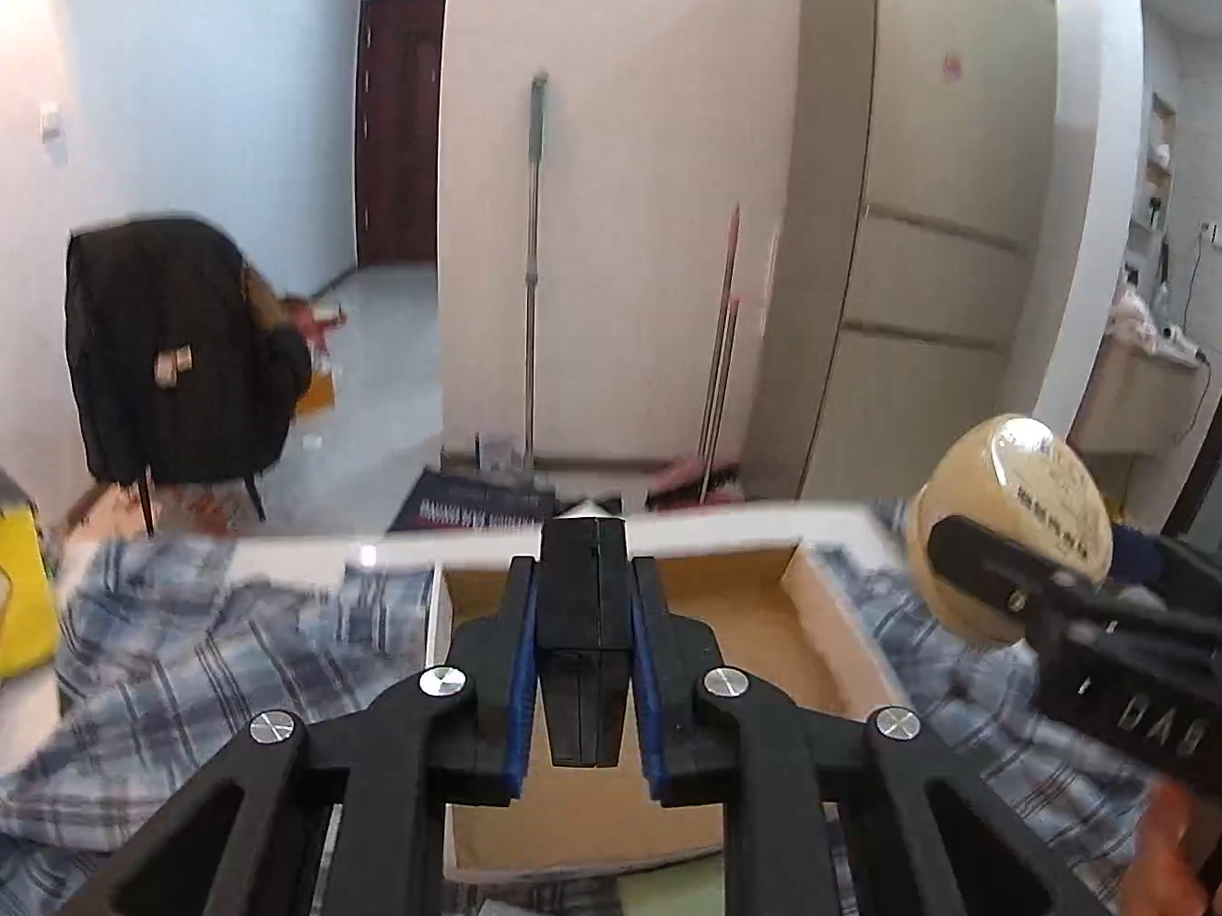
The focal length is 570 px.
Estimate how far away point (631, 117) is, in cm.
131.7
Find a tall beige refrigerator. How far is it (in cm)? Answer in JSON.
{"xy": [933, 192], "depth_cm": 92.9}
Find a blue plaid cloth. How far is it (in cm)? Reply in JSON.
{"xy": [214, 652], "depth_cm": 27.1}
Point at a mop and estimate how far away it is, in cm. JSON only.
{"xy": [532, 265], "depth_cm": 147.0}
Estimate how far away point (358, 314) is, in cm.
312.4
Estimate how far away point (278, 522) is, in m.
1.50
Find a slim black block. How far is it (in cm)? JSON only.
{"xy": [582, 634], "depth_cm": 9.2}
